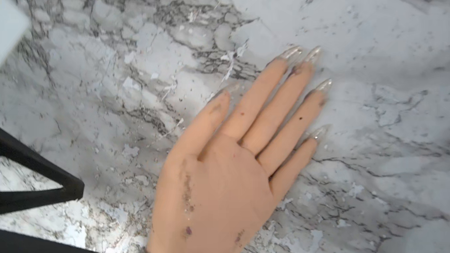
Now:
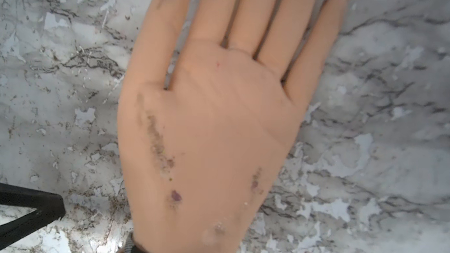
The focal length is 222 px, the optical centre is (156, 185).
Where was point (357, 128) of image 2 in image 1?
[314, 224]
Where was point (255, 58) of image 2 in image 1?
[256, 158]
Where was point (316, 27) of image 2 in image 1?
[298, 151]
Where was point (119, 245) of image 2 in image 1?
[124, 252]
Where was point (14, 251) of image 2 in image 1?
[39, 229]
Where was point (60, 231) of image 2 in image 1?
[82, 226]
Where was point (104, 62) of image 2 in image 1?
[155, 121]
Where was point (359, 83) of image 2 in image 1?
[320, 195]
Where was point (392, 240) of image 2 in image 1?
out of view
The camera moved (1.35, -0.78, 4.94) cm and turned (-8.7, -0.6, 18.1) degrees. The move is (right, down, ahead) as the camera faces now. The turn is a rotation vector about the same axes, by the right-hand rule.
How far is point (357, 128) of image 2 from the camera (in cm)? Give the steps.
In image 1: (314, 224)
Lens distortion: small
Corrected for the turn = (314, 224) rotated by (8.7, 0.6, -18.1) degrees = (317, 139)
Parallax in x = 317 - 357 = -40 px
Pixels from centre = 317 - 156 = 161 px
Depth = (focal length * move right - pixels from centre * move ahead) / parallax = (222 * 1.35 - 161 * 4.94) / (-40) = (299.7 - 795.34) / (-40) = -495.64 / (-40) = 12.4 cm
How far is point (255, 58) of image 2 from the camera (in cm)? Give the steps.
In image 1: (256, 158)
Lens distortion: small, but non-square pixels can throw off triangulation
Depth by eye ~ 10.7 cm
